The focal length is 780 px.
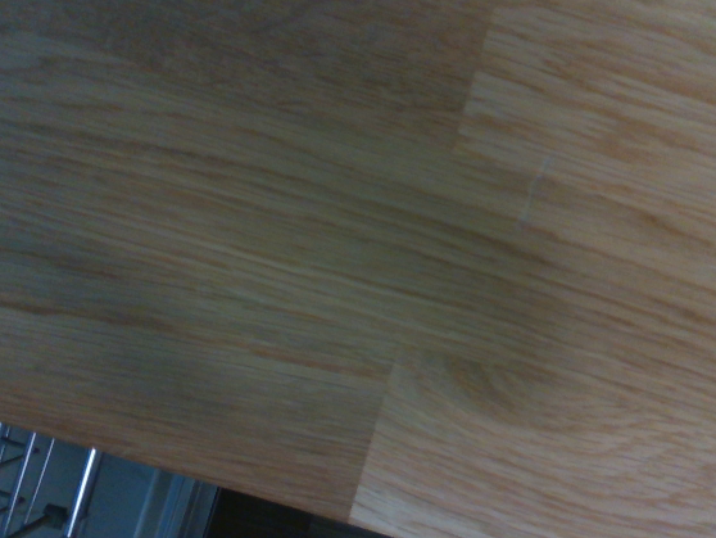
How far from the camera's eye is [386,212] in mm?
201

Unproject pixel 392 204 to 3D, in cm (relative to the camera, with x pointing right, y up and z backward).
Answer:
(0.9, 1.7, -20.1)

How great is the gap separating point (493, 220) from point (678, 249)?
0.155 ft

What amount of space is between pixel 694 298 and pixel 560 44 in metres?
0.074

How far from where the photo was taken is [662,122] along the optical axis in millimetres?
200

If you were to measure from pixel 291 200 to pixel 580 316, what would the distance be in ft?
0.263

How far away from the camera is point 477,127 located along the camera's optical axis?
0.659 feet

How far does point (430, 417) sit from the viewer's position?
20.1 cm

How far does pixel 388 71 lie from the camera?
0.202 metres

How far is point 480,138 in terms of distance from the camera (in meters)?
0.201

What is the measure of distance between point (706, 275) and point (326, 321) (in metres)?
0.098

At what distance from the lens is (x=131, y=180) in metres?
0.202

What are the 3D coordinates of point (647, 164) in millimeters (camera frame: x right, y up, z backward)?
(74, 27, -200)

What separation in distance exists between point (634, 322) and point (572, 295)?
1.7 cm

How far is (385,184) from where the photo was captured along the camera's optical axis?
0.660ft

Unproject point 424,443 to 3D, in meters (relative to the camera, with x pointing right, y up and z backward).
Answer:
(0.017, -0.045, -0.200)

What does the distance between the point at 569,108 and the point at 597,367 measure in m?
0.067

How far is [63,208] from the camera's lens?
20.2 cm
